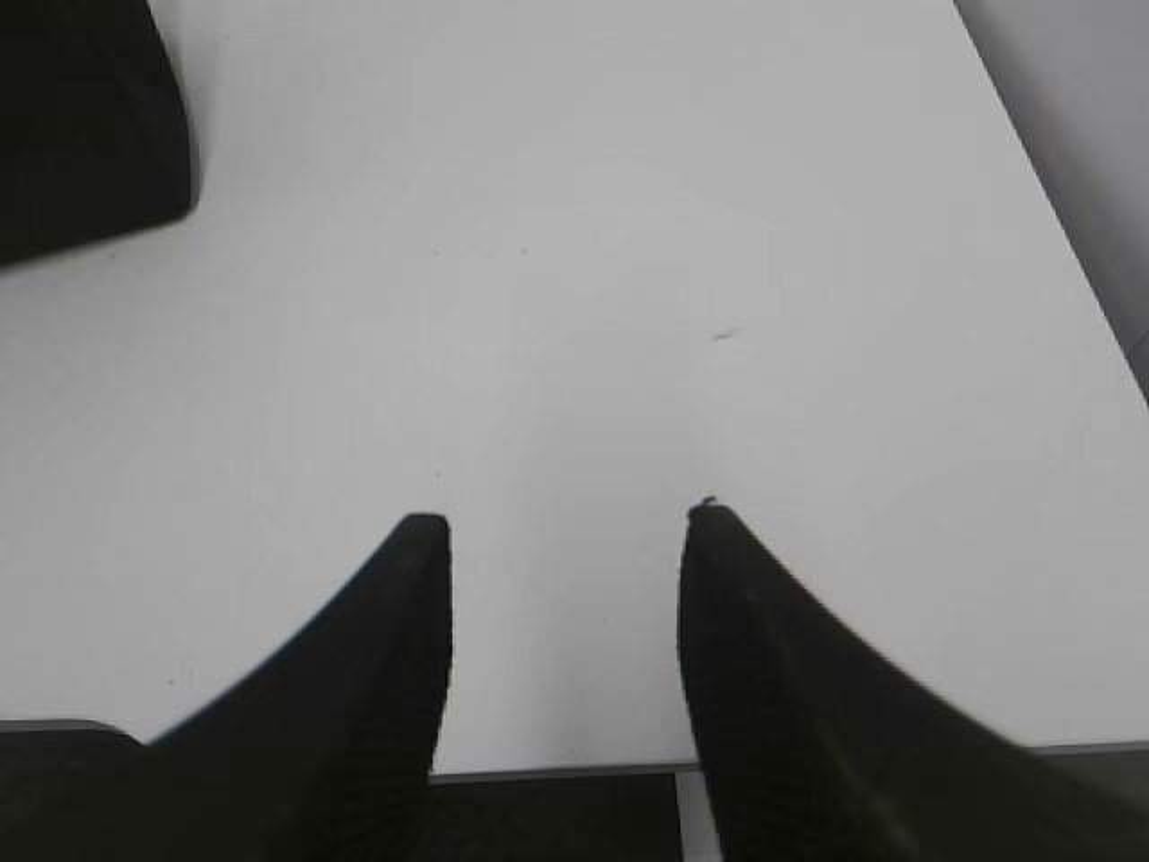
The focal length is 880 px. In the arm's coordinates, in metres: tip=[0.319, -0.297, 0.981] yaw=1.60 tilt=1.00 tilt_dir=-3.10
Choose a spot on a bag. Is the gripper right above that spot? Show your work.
Bag: pixel (79, 110)
Going straight down, the gripper lands at: (567, 809)
Offset right in the image ≈ -0.193 m
Offset up in the image ≈ 0.249 m
Image right, in the arm's axes = (cos(yaw), sin(yaw)) = (cos(1.60), sin(1.60)) = (-0.029, 1.000)
Image up, in the arm's axes = (-sin(yaw), cos(yaw)) = (-1.000, -0.029)
Move = offset right × image right + offset up × image up = -0.193 × (-0.029, 1.000) + 0.249 × (-1.000, -0.029) = (-0.243, -0.200) m
Target = tip + move = (0.319, -0.297) + (-0.243, -0.200) = (0.076, -0.497) m
Length of the move = √((-0.243)² + (-0.200)²) = 0.315 m
Lined up (within 0.02 m)? 0.315 ≥ 0.02, so no
